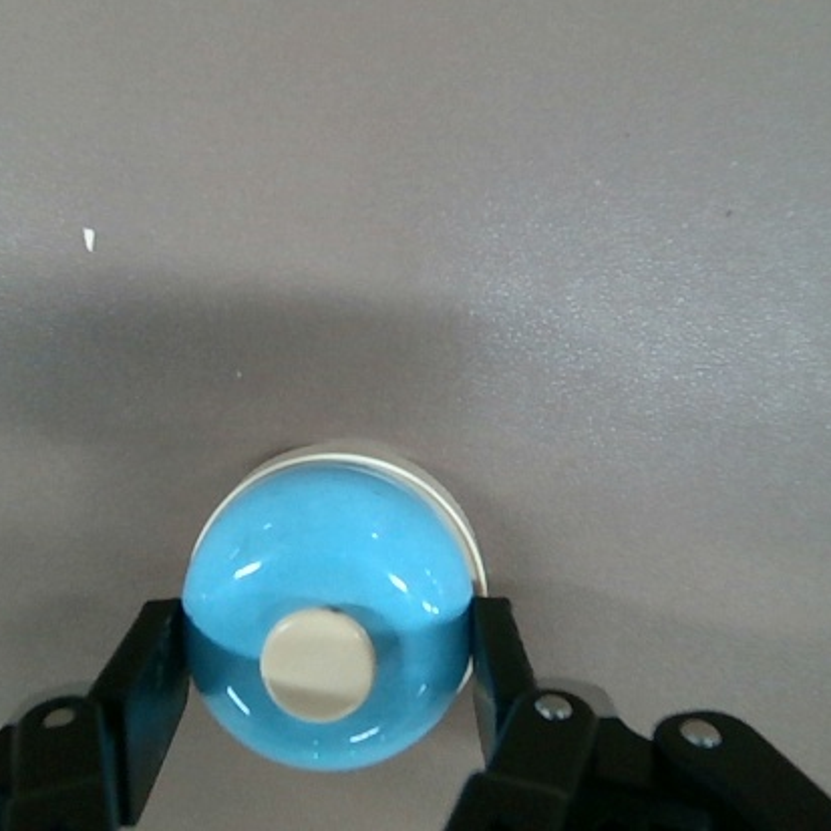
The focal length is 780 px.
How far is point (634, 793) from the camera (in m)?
0.102
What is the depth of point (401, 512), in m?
0.143
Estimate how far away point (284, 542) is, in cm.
13.5
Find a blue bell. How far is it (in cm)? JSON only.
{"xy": [322, 642], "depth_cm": 12.8}
